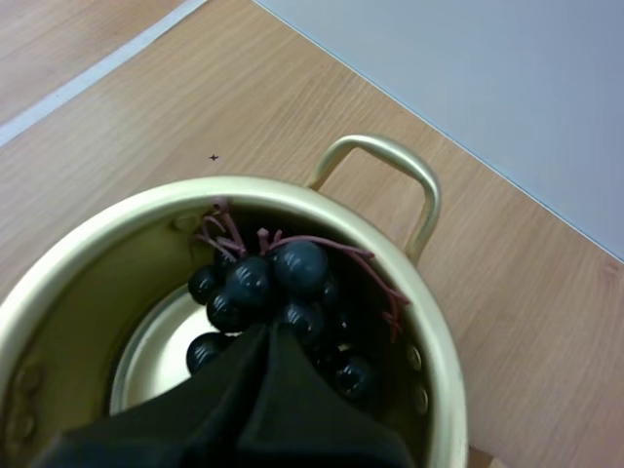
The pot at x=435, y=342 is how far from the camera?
Around 13.0 centimeters.

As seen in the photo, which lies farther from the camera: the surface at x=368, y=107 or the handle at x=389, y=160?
The surface at x=368, y=107.

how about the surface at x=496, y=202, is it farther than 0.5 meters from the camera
No.

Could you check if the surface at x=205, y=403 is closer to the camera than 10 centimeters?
Yes.

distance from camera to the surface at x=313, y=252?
Around 13.0 centimeters.

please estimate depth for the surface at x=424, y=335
Around 13.2 centimeters.

